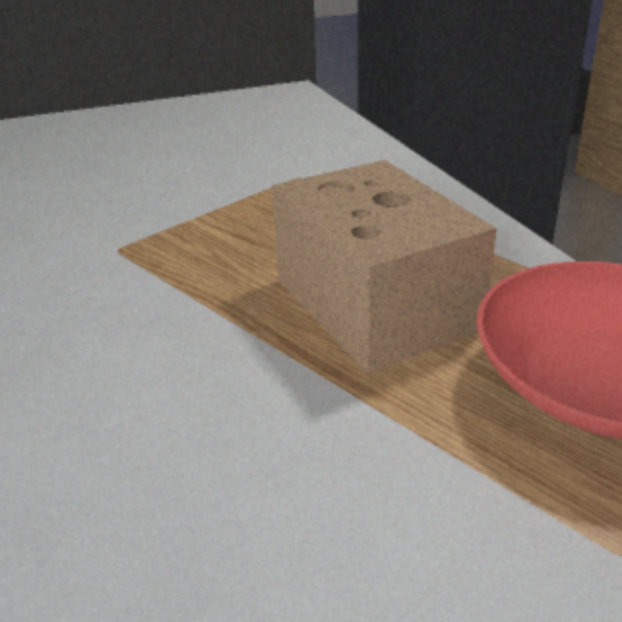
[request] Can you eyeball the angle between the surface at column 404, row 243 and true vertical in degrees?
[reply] 89
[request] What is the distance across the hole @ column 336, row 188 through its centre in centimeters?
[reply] 2.5
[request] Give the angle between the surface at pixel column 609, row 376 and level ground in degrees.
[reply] 0
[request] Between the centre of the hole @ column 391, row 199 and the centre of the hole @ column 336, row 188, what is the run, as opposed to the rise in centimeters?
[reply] 4.1
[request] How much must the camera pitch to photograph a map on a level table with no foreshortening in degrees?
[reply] 56
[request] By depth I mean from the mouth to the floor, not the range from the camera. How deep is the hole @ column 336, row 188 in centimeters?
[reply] 0.3
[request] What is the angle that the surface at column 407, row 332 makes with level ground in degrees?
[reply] 90
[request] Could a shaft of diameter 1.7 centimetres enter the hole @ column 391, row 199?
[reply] Yes
